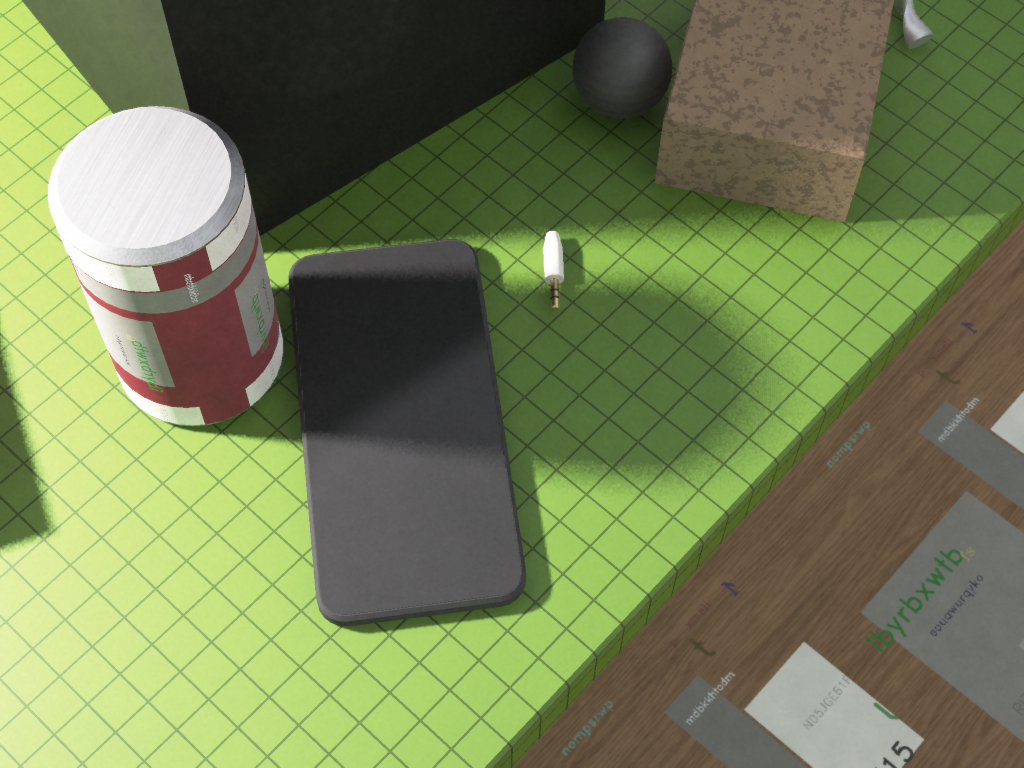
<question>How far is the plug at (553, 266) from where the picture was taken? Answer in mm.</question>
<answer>~671 mm</answer>
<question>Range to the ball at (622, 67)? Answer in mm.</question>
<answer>~684 mm</answer>
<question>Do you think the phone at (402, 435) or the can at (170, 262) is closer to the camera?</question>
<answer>The can</answer>
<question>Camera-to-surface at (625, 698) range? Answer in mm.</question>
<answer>~1324 mm</answer>
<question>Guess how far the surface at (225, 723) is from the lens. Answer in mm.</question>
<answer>~586 mm</answer>
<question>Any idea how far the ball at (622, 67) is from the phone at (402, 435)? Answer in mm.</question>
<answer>~182 mm</answer>
